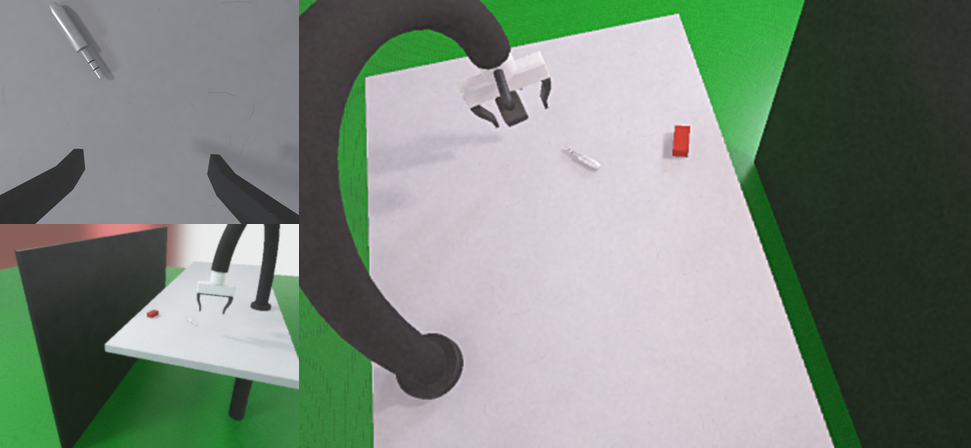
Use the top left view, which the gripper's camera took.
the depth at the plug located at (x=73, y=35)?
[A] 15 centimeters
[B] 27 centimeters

[A]

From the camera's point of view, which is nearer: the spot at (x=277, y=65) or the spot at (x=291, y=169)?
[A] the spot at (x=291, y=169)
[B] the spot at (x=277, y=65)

[B]

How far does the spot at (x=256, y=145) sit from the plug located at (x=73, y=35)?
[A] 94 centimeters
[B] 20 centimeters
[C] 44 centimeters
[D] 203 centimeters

[B]

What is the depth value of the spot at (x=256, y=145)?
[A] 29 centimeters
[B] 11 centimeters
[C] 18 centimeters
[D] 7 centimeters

[C]

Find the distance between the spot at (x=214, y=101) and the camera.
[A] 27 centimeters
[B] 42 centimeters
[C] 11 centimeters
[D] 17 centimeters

[D]

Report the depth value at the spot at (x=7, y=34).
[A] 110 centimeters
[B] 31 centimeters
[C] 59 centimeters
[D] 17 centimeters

[D]

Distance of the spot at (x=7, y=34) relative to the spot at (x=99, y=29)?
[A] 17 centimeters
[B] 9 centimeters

[B]

